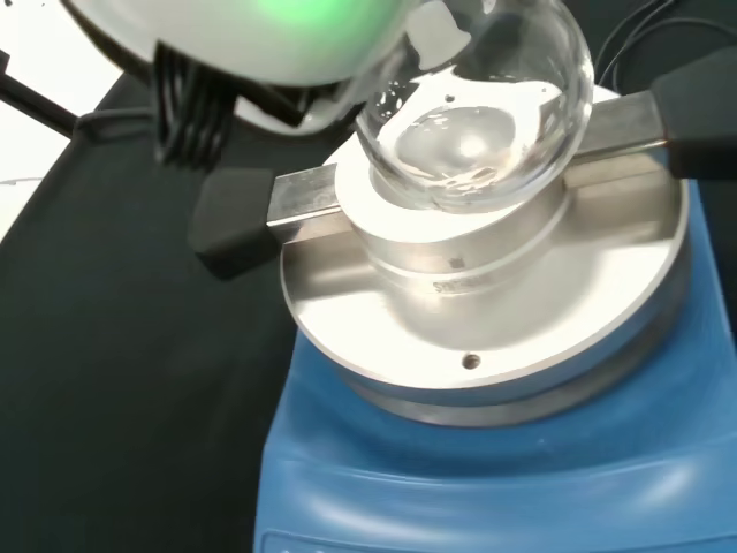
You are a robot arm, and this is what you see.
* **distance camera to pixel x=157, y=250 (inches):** 17.6
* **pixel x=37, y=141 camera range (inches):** 23.0
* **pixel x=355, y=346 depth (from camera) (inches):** 9.1
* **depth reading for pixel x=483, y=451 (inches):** 9.0
